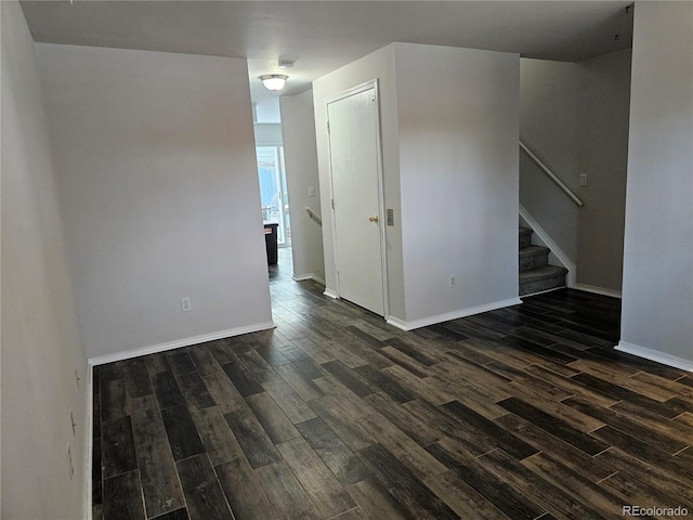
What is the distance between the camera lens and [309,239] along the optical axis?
6141 mm

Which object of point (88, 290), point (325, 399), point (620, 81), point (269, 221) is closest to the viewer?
point (325, 399)

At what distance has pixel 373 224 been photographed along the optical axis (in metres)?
4.29

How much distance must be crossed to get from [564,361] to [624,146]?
2.47 m

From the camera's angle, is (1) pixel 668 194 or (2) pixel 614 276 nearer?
(1) pixel 668 194

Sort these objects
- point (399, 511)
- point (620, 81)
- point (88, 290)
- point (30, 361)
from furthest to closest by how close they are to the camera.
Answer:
1. point (620, 81)
2. point (88, 290)
3. point (399, 511)
4. point (30, 361)

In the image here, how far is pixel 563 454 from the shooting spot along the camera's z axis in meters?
2.18

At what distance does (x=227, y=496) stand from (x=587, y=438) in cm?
177

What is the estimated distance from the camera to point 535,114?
17.2 feet

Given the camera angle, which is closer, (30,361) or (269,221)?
(30,361)

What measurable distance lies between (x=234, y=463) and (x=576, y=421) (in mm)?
1807

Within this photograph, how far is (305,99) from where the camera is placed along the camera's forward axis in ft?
18.9

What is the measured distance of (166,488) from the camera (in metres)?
2.11

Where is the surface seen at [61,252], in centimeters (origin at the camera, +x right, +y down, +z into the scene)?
(-173, -4, 275)

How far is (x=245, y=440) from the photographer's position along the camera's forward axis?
2.46 meters

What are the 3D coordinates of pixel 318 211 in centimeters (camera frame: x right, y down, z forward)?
(-37, -64, 605)

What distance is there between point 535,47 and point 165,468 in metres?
4.24

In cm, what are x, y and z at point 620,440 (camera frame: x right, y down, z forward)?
(137, 90, 226)

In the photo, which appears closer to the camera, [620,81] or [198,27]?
[198,27]

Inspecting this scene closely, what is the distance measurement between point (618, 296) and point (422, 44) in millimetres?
3130

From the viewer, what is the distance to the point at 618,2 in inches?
117

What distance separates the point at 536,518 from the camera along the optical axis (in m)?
1.80

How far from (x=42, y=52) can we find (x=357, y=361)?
10.3ft
